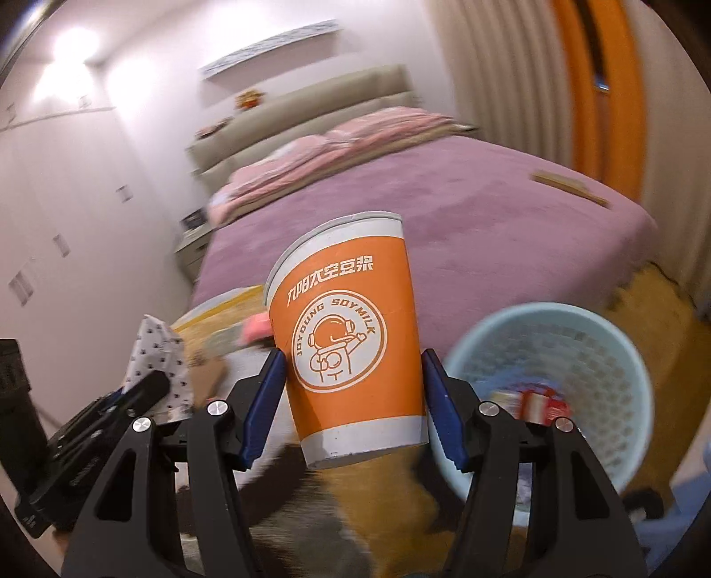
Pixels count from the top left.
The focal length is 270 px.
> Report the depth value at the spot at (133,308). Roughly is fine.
51 inches
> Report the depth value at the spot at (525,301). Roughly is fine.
20 inches
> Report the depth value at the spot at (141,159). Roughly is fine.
66 inches
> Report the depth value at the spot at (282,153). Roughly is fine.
62 inches
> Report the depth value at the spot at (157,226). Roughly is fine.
72 inches
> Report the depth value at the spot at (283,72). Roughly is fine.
66 inches
